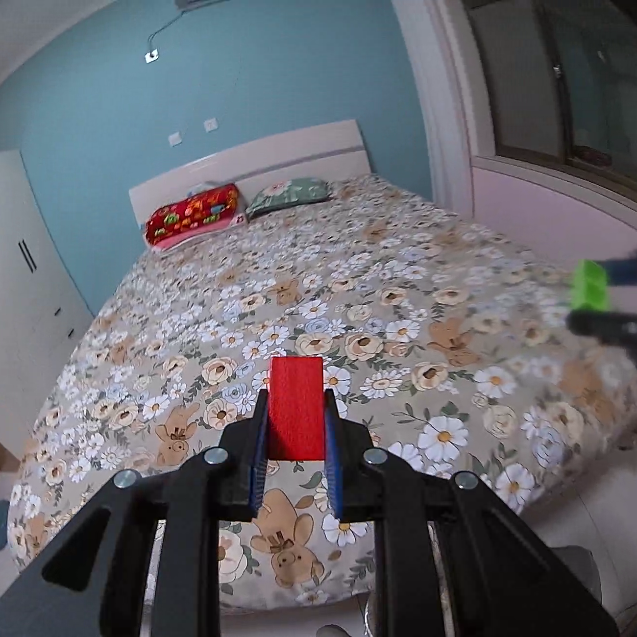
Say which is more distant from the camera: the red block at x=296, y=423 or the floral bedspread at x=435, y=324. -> The floral bedspread
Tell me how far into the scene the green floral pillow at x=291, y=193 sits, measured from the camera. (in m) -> 1.742 meters
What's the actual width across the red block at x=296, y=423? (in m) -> 0.019 meters
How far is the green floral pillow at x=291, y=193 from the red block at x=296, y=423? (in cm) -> 185.2 centimeters
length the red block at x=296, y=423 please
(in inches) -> 1.5 inches
